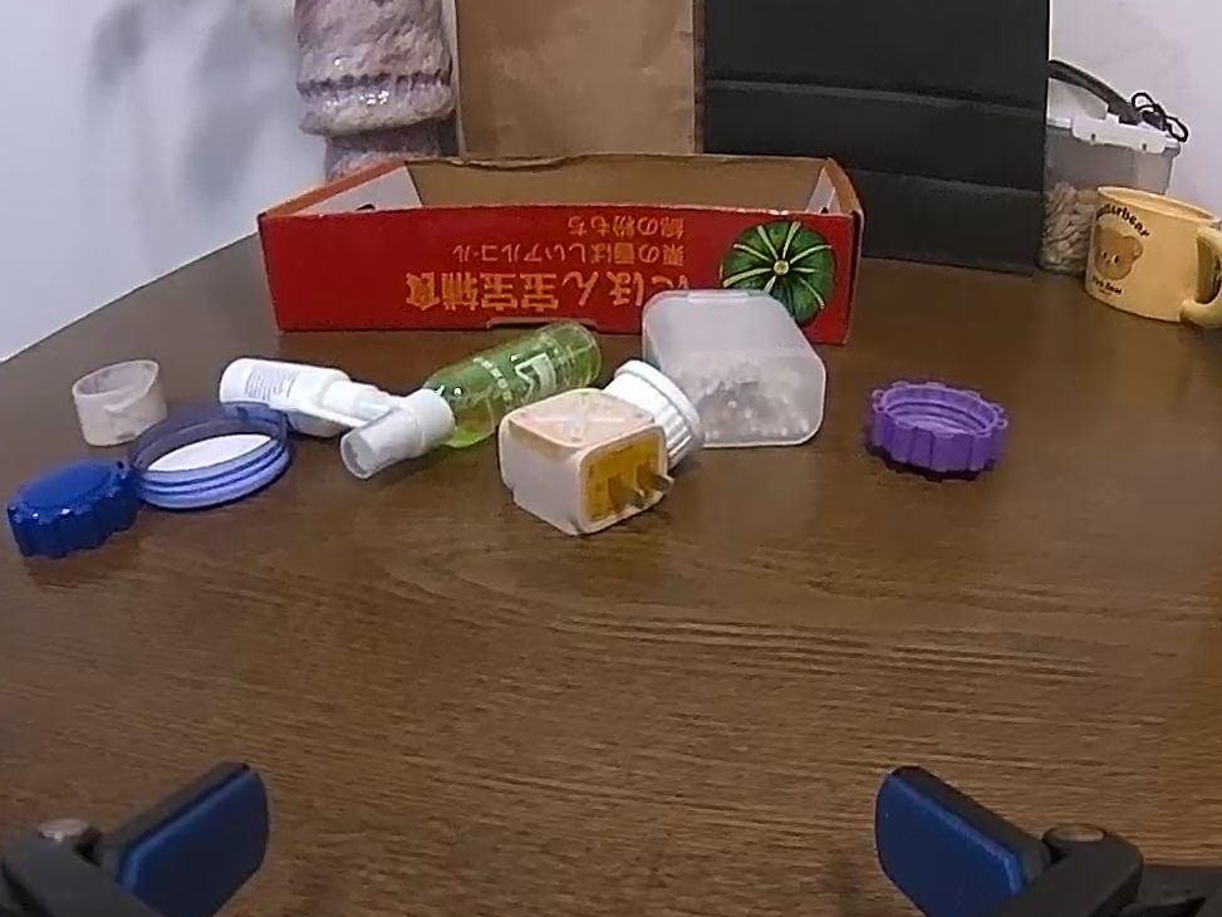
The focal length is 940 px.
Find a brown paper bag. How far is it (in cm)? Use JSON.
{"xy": [575, 34], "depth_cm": 66.2}
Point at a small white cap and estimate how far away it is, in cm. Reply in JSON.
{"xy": [416, 425], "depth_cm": 33.9}
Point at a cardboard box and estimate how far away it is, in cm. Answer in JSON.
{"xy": [575, 238], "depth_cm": 46.0}
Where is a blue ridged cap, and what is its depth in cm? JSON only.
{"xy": [67, 510], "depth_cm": 30.6}
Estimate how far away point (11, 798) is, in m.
0.207
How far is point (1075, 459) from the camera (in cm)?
34.9
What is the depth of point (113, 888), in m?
0.073
